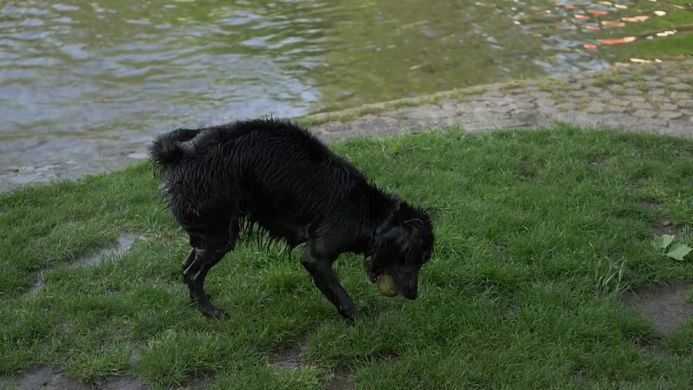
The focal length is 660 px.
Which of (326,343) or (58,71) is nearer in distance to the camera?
(326,343)

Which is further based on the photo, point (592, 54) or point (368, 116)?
point (592, 54)

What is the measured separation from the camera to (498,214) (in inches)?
215

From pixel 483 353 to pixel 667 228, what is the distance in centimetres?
243

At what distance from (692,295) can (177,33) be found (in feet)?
34.0

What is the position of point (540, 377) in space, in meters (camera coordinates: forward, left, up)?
(3.76, -1.11, -1.05)

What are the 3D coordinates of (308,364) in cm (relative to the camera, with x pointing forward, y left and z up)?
(394, 23, -102)

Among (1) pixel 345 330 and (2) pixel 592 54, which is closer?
(1) pixel 345 330

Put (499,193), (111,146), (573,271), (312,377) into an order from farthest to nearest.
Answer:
(111,146) > (499,193) > (573,271) > (312,377)

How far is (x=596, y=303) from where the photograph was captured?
4.41 m

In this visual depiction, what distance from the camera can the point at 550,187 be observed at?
5.93m

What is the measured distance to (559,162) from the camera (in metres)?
6.39

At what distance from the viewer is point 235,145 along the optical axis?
394 cm

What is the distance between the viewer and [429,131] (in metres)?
7.55

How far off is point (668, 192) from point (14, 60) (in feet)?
32.8

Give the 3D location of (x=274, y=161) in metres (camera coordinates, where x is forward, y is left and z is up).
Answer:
(3.94, 0.43, 0.20)

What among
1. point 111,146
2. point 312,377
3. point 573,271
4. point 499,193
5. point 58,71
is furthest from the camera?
point 58,71

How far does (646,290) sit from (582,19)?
10.0 m

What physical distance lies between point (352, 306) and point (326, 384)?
0.56 meters

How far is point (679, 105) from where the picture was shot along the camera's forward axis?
8.43 metres

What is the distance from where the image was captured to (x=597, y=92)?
9.15 meters

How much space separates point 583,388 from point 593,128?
4.32m

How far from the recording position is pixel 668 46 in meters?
11.5
